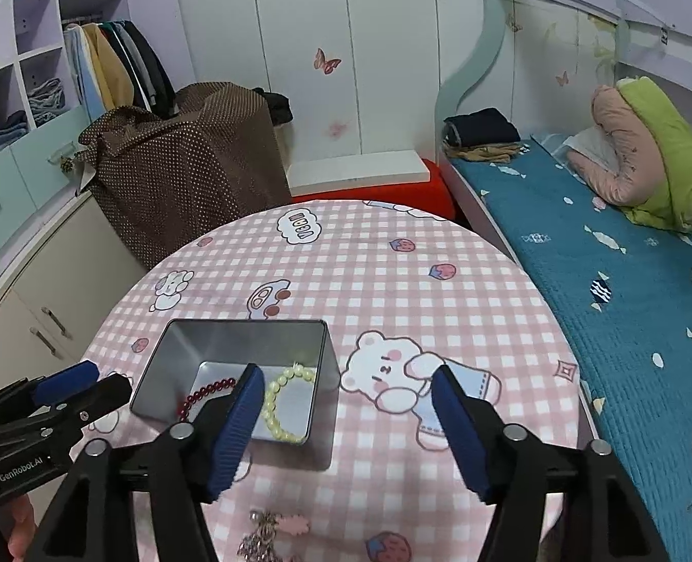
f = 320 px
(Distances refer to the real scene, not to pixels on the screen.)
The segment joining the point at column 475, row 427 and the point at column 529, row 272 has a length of 31 in.
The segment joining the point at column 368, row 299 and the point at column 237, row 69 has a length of 55 in.
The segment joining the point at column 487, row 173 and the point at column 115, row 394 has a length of 51 in.
